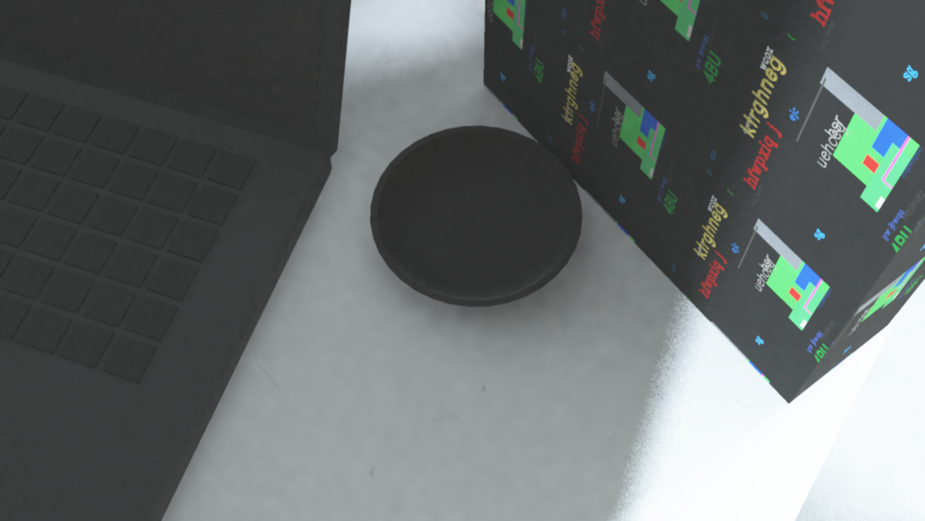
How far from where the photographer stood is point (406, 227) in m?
0.458

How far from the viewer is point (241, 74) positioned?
462mm

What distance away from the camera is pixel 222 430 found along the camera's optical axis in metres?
0.421

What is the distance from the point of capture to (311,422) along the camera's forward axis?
0.423m

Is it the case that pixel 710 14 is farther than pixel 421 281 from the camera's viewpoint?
No

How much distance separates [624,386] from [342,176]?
0.512 feet

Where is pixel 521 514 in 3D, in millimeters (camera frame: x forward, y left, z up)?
(405, -22, -96)

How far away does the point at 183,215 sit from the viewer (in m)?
0.456

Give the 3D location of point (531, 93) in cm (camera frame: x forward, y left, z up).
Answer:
(46.5, -3.0, 7.3)

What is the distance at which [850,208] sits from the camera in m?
0.324

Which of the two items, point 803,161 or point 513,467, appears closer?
point 803,161

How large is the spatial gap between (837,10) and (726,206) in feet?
0.361

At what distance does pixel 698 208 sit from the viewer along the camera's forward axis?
0.400 metres

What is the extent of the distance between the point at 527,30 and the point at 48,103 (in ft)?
0.724

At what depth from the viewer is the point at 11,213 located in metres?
0.455

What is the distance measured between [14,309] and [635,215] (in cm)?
25.7

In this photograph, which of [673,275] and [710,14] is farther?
[673,275]

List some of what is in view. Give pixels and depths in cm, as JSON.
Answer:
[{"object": "bowl", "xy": [475, 215], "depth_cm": 46.4}]
